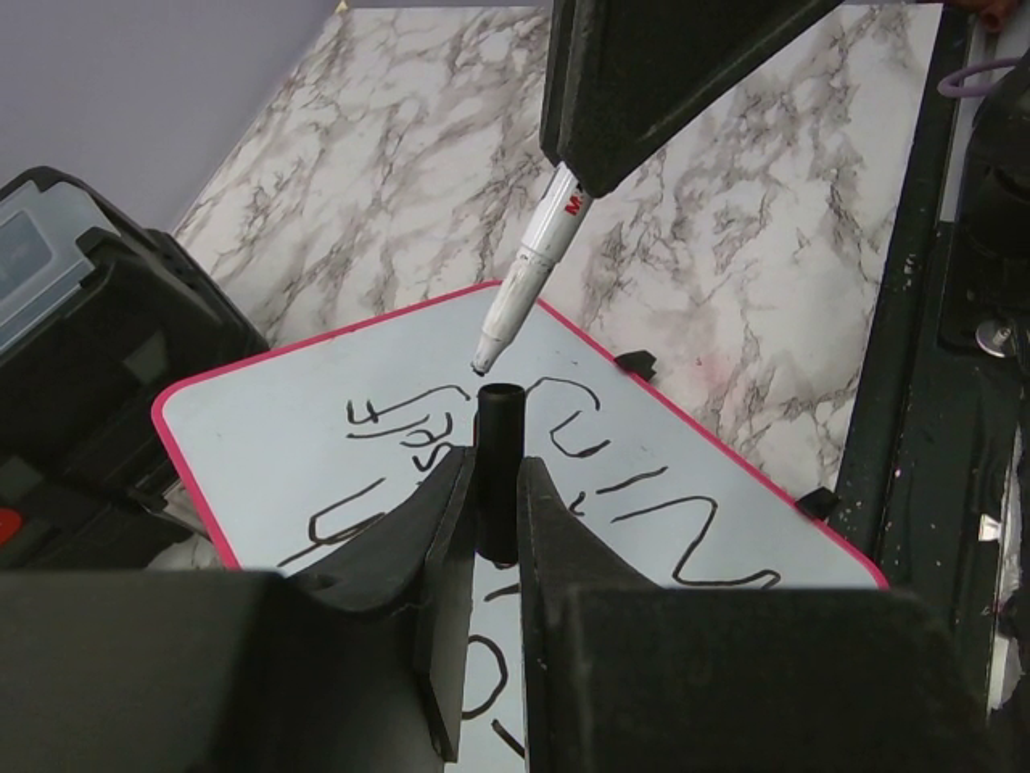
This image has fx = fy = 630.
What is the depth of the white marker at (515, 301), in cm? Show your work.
Real size ≈ 4.7 cm
Edge pixels: (479, 374), (576, 180)
Size in pixels = √((576 − 479)² + (374 − 180)²) = 217 px
Distance = focal length × real size ÷ size in pixels = 630 × 4.7 ÷ 217 = 13.6 cm
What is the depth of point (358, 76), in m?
0.76
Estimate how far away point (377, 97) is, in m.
0.73
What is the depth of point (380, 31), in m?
0.79
